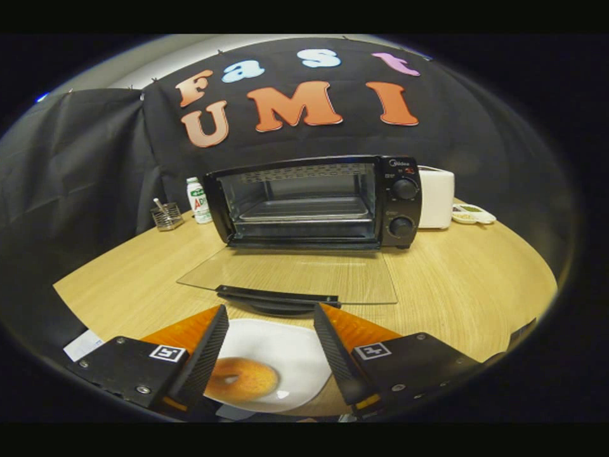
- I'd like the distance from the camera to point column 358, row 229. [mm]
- 344 millimeters from the camera.
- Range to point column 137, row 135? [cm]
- Maybe 79.8 centimeters.
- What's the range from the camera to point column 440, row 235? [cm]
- I'd estimate 38.3 centimeters.
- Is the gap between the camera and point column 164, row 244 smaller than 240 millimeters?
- No
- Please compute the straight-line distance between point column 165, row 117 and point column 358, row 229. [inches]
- It's about 47.0 inches.
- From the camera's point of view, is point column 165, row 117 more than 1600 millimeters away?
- No
